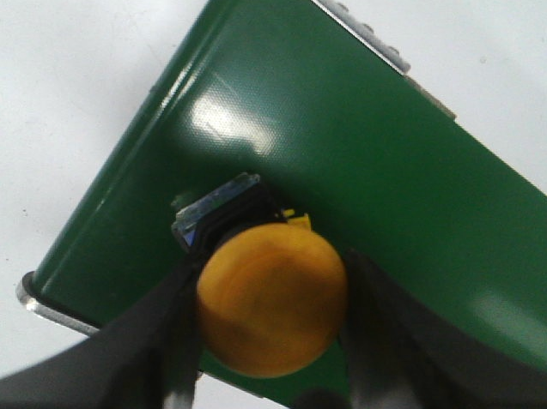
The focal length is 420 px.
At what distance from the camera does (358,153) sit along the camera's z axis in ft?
0.571

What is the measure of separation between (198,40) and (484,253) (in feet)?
0.524

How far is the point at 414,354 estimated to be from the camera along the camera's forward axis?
0.253ft

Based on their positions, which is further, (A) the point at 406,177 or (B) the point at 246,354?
(A) the point at 406,177

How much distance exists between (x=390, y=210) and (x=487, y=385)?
0.125m

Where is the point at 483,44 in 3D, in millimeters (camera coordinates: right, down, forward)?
(125, -96, 249)

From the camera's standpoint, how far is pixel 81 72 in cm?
20.6

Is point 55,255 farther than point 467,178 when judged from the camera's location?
No

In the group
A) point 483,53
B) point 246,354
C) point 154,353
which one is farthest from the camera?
point 483,53

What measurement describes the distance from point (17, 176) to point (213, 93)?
123 millimetres

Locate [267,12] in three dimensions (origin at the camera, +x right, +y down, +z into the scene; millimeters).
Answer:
(-2, -70, 151)

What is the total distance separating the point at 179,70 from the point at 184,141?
0.026m

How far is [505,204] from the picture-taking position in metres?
0.197

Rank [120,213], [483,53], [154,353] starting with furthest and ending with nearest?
[483,53] > [120,213] > [154,353]

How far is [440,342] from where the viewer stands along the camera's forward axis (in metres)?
0.077

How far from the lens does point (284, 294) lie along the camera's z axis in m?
0.104

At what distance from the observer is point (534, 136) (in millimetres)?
274

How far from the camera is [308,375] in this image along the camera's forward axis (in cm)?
19.9

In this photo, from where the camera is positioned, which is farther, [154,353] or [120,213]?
[120,213]

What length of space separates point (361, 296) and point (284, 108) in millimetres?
84

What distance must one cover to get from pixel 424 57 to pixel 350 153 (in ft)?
0.363

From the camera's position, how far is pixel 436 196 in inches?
7.39

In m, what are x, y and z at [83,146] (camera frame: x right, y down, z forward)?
(-0.097, -0.030, 0.215)
